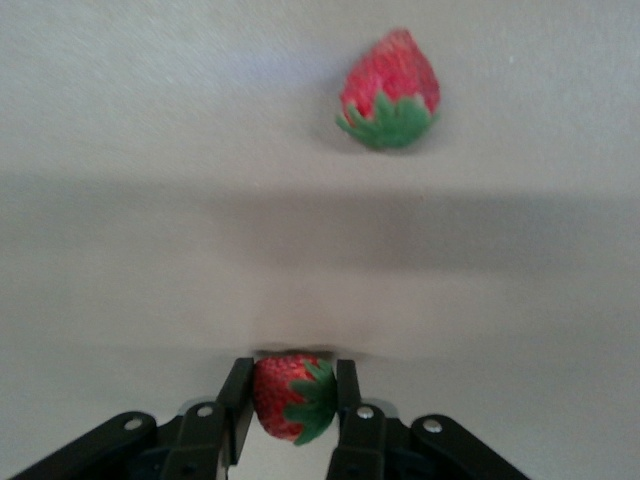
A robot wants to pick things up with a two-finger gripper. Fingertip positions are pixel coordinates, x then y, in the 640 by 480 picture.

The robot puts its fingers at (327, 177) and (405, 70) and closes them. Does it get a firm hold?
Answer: No

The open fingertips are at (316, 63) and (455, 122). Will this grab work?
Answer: Yes

